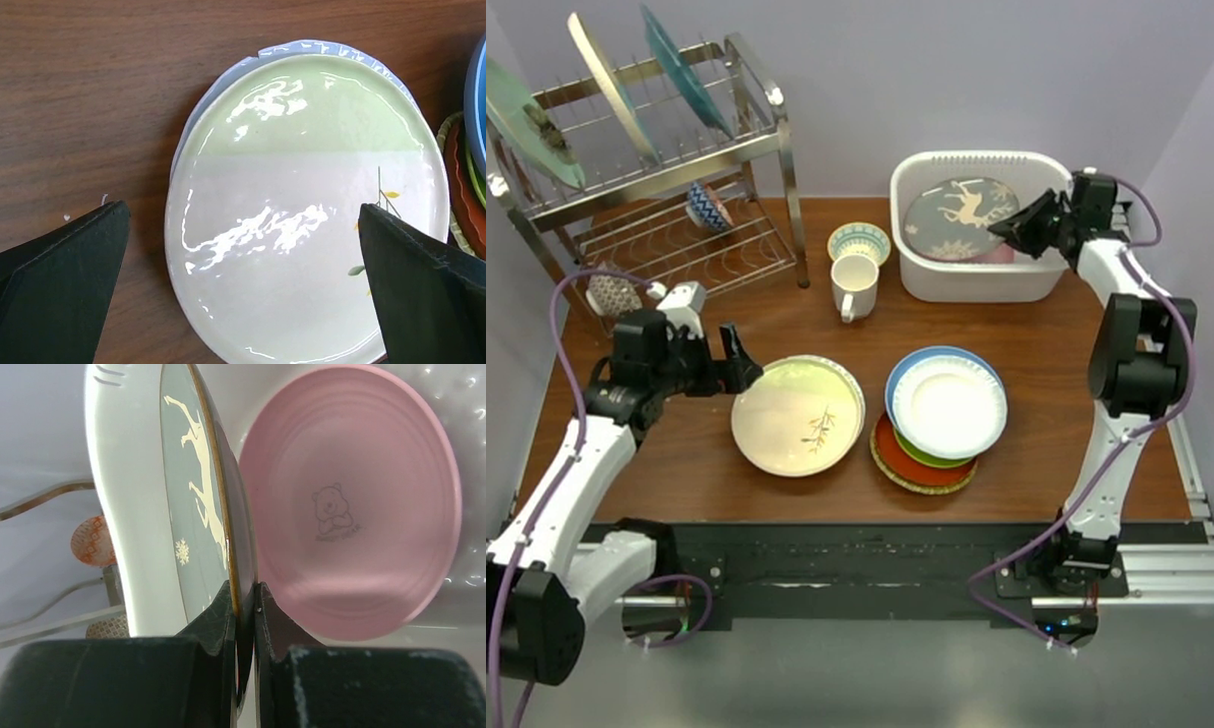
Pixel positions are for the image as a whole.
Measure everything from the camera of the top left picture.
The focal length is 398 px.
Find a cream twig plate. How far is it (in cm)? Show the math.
Position in the image: (300, 212)
Edge pixels: (220, 358), (380, 64)
Size in the image = sqrt((380 - 220)^2 + (358 - 64)^2) = 335 px
Real size: about 21.7 cm
Depth = focal length * real size / size in the image = 398 * 21.7 / 335 = 25.8 cm
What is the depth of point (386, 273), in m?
0.115
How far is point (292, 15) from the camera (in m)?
0.317
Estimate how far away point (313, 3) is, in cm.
32.6
